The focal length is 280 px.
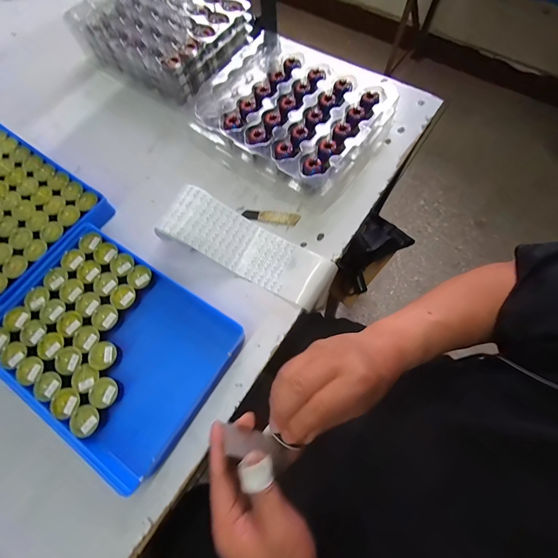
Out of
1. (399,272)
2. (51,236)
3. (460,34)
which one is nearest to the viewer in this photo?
(51,236)

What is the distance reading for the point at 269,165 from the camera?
0.46 metres

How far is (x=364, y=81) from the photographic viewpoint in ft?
1.93

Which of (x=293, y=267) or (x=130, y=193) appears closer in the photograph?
(x=293, y=267)

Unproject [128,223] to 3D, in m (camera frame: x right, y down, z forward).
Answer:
(-0.261, -0.096, 0.485)

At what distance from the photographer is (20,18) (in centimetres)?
69.5

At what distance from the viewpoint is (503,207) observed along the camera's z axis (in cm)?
141.2

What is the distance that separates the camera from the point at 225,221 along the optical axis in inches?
17.53

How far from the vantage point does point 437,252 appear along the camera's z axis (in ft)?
4.03

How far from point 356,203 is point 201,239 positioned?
266 millimetres

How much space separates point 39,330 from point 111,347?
11.1 cm

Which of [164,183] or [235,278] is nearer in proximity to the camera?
[235,278]

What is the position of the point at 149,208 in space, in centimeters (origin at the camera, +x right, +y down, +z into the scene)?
(-23.1, -12.7, 50.2)

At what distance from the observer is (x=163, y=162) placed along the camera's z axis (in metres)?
0.53

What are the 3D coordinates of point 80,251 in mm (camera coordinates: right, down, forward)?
(-309, -42, 436)

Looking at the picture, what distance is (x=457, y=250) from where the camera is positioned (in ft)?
4.03

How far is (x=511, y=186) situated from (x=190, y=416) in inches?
67.80

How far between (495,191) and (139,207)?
163.8cm

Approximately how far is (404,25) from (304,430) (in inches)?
80.61

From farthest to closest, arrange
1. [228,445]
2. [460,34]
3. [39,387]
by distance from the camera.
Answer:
1. [460,34]
2. [39,387]
3. [228,445]

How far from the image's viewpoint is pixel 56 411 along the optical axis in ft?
1.17

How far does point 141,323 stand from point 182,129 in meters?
0.39
